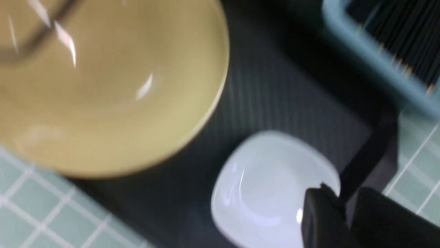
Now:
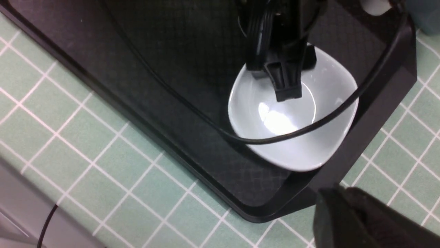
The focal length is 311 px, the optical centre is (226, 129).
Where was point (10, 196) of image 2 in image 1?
out of view
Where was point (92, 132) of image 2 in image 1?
[75, 230]
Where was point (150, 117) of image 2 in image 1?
[132, 213]
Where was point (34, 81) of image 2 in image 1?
[17, 181]
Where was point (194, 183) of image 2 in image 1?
out of view
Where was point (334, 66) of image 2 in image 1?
[315, 162]
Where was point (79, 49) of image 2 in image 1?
hidden
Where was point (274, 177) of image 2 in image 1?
out of view
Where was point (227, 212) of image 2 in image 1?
out of view
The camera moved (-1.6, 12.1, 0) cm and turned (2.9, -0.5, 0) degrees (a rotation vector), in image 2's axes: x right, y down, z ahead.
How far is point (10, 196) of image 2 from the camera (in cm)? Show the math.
In image 1: out of view, so can't triangulate
Depth ≈ 30.8 cm
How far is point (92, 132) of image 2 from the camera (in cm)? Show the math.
In image 1: (75, 230)
Lens distortion: small
With the camera's turn undone = (75, 230) rotated by (-2.9, 0.5, 0) degrees = (76, 247)
Disparity in y = 247 - 132 = 115 px
Pixels from centre = 247 - 129 = 118 px
Depth = (focal length * move down - pixels from centre * move ahead) / disparity = (311 * 12.1 - 118 * 0) / 115 = (3763.1 - 0) / 115 = 3763.1 / 115 = 32.7 cm
